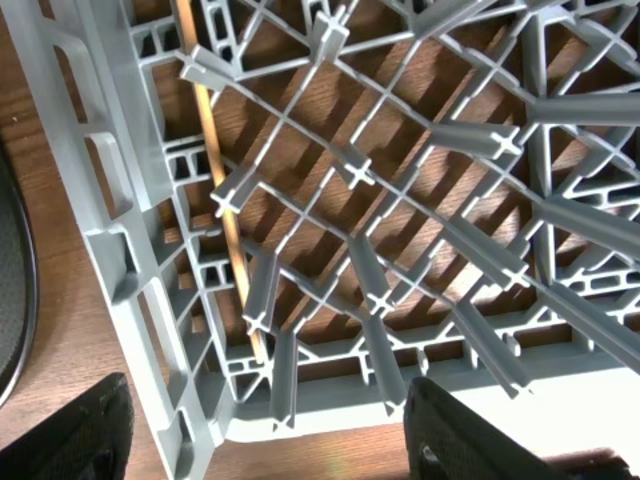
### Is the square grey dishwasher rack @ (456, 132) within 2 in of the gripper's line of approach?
nope

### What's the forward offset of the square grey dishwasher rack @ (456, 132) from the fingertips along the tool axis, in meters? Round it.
approx. 0.12 m

